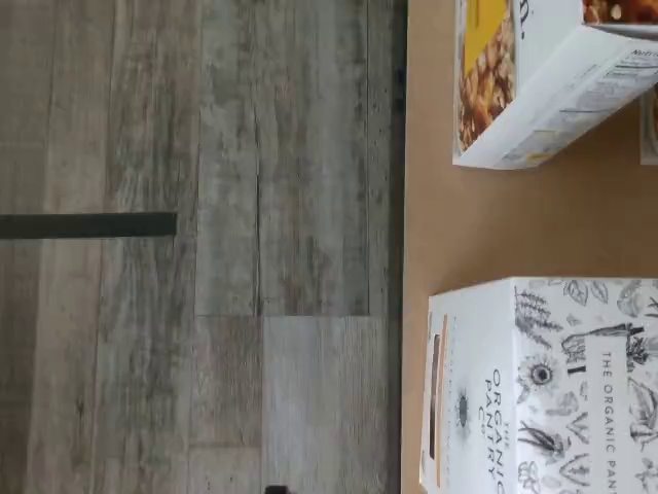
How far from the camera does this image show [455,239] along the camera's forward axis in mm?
414

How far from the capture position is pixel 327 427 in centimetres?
46.9

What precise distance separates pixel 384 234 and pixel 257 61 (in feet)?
0.564

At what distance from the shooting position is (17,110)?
0.488 metres

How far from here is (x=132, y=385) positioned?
0.467 metres

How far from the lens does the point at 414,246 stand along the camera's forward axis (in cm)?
41.3

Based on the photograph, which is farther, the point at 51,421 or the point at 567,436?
the point at 51,421

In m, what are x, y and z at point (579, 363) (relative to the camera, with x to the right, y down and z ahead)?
(0.086, 0.038, 0.223)

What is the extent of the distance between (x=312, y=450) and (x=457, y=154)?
240mm

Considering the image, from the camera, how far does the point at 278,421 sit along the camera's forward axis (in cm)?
46.8

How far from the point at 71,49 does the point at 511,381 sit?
437 millimetres

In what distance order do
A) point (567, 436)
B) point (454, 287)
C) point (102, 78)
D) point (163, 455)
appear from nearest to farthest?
point (567, 436)
point (454, 287)
point (163, 455)
point (102, 78)

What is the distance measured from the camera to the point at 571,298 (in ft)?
0.746

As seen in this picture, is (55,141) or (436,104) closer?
(436,104)

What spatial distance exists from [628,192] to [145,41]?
38.0cm

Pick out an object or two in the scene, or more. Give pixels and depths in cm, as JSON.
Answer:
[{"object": "wooden floor", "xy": [207, 248], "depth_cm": 48.0}, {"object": "tan shelf board", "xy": [483, 221], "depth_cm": 41.5}, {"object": "box", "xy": [545, 390], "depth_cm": 22.3}]

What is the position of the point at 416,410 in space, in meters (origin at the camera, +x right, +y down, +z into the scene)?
(0.051, 0.098, 0.400)

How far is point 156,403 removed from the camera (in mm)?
466
